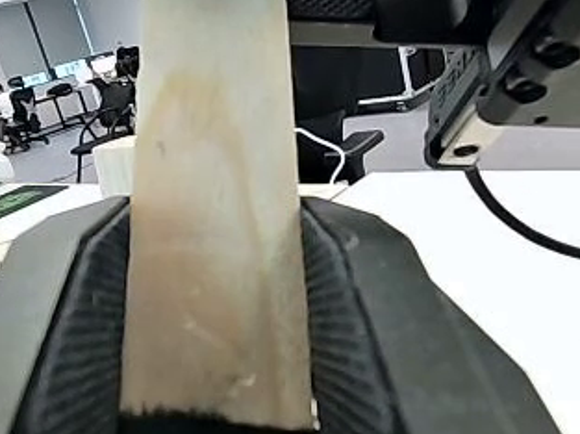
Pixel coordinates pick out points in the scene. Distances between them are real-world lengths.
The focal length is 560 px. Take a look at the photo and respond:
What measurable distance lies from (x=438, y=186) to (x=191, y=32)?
66.1 centimetres

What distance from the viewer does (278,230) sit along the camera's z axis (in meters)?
0.09

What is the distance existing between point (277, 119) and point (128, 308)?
40 millimetres

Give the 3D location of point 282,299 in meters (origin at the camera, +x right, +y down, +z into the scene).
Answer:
(-0.001, 0.013, 0.090)

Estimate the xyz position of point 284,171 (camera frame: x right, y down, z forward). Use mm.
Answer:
(-1, -8, 95)

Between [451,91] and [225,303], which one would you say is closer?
[225,303]

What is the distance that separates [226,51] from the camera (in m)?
0.10

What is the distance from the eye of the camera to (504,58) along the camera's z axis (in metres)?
0.11

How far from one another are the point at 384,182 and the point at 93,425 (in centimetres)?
73.9

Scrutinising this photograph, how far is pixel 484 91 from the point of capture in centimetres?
11.9

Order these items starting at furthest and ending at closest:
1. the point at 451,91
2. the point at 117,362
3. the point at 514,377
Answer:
the point at 451,91
the point at 117,362
the point at 514,377

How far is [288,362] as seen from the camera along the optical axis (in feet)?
0.29

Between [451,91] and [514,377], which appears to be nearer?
[514,377]

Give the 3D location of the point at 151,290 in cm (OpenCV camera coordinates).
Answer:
(-2.2, 1.2, 8.9)

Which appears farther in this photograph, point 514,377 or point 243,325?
point 243,325

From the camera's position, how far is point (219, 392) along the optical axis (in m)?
0.09

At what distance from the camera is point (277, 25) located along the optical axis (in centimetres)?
10.1

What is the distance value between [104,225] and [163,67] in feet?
0.10

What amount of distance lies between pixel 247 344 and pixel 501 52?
73 mm

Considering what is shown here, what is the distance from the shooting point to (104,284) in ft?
0.26

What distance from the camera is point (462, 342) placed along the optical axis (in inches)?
2.60

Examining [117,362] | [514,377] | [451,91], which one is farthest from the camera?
[451,91]
